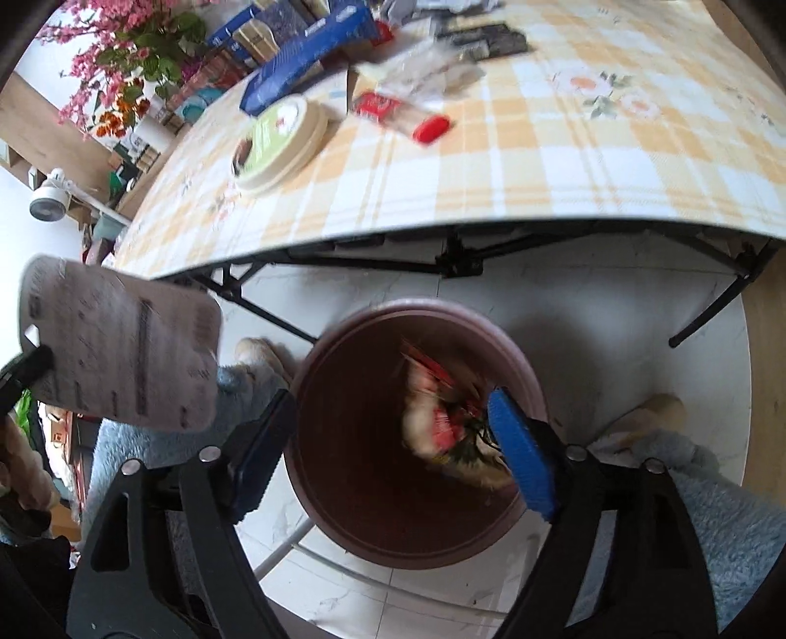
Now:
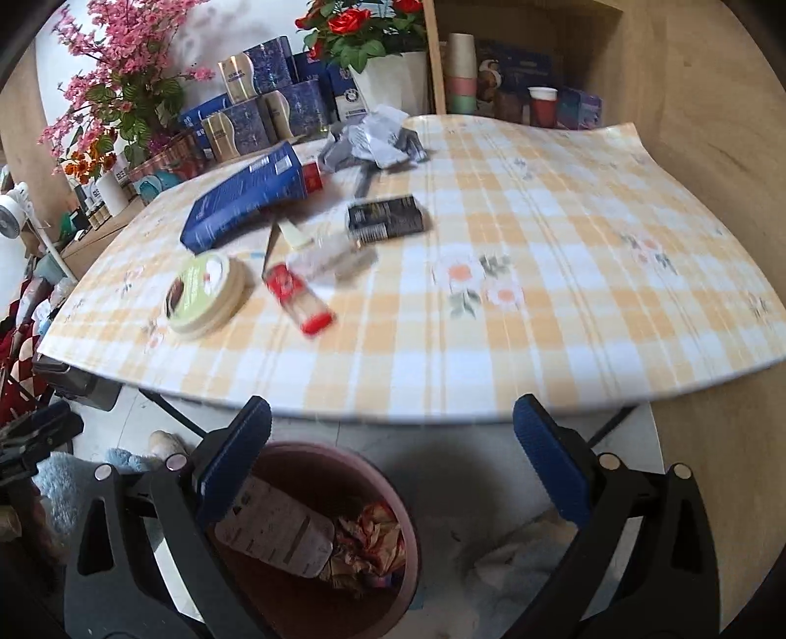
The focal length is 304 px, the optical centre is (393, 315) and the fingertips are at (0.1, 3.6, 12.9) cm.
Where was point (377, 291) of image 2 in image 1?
[496, 97]
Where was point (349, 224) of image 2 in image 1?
[443, 46]
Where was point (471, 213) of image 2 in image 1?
[572, 41]
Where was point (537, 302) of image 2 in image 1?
[672, 117]
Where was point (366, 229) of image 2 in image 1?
[464, 46]
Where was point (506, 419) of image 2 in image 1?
[687, 220]
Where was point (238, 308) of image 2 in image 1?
[324, 144]
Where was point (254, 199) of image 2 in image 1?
[321, 44]
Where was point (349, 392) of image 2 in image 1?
[494, 194]
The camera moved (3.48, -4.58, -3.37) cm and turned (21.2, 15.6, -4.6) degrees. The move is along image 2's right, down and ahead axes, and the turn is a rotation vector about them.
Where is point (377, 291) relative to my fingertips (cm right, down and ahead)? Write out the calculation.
In image 1: (496, 97)
Lens distortion: too large to triangulate
Depth by eye ≈ 21.4 cm
Right of the camera = (x − centre x) × depth ÷ focal length = (377 − 393) × 21.4 ÷ 304 = -1.1 cm
Down from the camera = (y − centre y) × depth ÷ focal length = (291 − 315) × 21.4 ÷ 304 = -1.7 cm
Offset = (right, down, depth) − fingertips = (-1.1, -1.7, 21.4) − (0.1, 3.6, 12.9) = (-1.2, -5.3, 8.5) cm
Is that point where the fingertips would close? no
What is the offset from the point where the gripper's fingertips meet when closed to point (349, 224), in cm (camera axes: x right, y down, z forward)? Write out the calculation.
In image 1: (443, 46)
Lens distortion: too large to triangulate
Depth by eye ≈ 24.8 cm
Right of the camera ≈ -3.7 cm
Down from the camera ≈ -7.7 cm
Offset = (right, down, depth) − fingertips = (-3.7, -7.7, 24.8) − (0.1, 3.6, 12.9) = (-3.8, -11.3, 11.9) cm
Is that point where the fingertips would close? no
